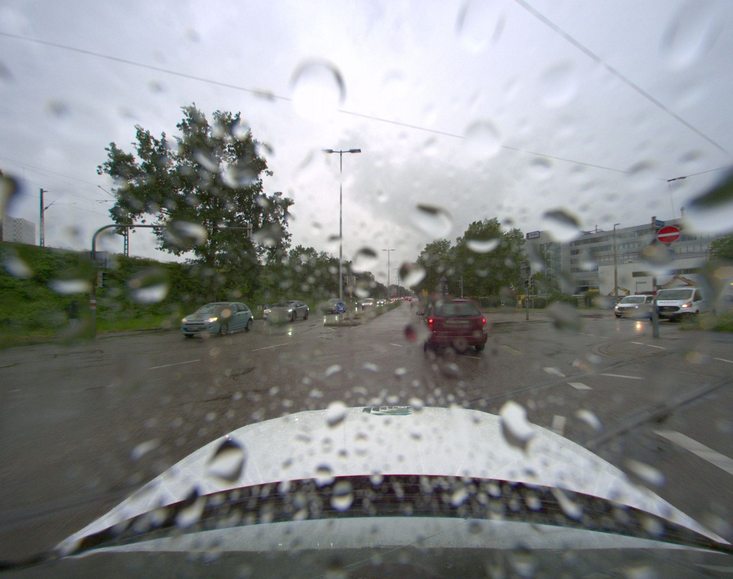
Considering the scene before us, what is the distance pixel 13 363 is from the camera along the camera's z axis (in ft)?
27.3

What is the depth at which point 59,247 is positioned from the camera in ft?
91.0

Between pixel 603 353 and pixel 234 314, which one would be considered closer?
pixel 603 353

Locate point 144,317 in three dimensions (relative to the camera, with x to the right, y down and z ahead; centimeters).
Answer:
(-1607, 205, 2273)

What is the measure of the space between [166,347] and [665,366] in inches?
533

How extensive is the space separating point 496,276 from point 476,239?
24.7ft

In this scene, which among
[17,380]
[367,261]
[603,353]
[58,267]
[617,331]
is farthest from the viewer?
[58,267]

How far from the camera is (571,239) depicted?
37.9ft

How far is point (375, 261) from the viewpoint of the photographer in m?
17.7

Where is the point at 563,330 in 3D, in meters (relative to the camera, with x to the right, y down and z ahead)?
(8.72, 1.81, 12.69)

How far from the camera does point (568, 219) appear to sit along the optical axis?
11495 millimetres

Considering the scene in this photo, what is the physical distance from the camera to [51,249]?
2715 cm

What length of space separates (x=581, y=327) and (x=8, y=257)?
122 feet

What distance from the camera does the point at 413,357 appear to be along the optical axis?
7304 millimetres

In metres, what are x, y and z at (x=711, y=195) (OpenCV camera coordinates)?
(11.14, -2.99, 9.04)

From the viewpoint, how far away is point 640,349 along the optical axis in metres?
7.52

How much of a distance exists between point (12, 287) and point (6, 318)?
6463mm

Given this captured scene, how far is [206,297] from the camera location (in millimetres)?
37431

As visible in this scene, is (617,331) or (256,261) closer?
(617,331)

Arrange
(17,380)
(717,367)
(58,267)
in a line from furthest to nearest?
1. (58,267)
2. (17,380)
3. (717,367)

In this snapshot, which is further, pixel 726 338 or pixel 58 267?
pixel 58 267

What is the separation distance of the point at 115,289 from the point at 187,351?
69.3ft

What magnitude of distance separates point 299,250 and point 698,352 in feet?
214
